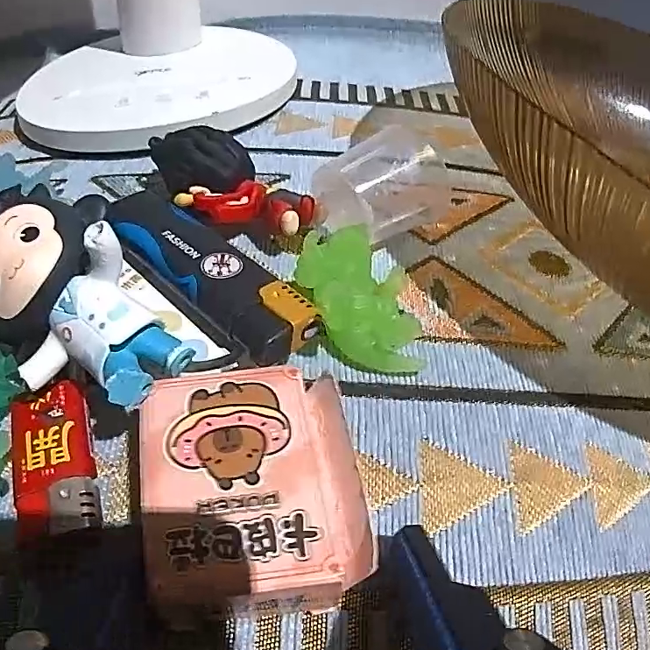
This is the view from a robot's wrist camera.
How much is the width of the pink card box at [251, 489]?
1) 3 centimetres 2) 5 centimetres
=> 2
Between the doll at [33, 278] and the red lighter at [52, 457], how far is it?
1) 1 centimetre 2) 4 centimetres 3) 10 centimetres 4) 2 centimetres
=> 2
How far away from the viewer does the red lighter at [52, 457] sit?
1) 13 centimetres 2) 7 centimetres
=> 1
